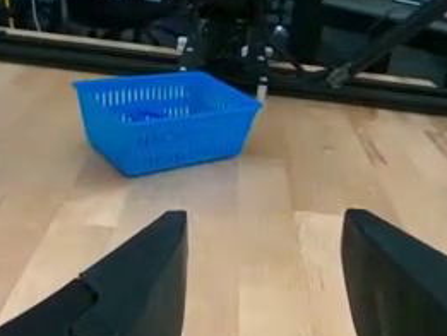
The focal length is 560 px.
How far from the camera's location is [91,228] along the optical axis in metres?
0.42

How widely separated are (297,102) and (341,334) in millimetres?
439

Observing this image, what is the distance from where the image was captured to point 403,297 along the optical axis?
8.1 centimetres

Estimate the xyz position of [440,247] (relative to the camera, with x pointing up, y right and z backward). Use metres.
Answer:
(-0.065, 0.178, -0.458)

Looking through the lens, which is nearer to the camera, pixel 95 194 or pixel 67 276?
pixel 67 276

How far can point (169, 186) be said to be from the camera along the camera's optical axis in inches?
19.51

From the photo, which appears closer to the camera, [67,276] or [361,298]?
[361,298]

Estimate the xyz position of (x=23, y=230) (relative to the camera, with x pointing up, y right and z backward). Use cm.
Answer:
(-4.6, -14.7, -40.8)

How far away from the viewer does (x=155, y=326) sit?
0.233 ft

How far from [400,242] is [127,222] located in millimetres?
362

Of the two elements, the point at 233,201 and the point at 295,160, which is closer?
the point at 233,201

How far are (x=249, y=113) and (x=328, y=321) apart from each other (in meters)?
0.24

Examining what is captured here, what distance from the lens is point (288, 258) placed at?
41.9 cm

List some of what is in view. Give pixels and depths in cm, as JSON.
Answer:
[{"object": "blue tray", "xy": [166, 121], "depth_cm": 48.5}]

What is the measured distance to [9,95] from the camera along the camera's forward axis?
2.109 feet

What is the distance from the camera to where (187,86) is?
0.62 metres

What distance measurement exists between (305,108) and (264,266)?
0.36 meters

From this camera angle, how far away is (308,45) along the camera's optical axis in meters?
1.31
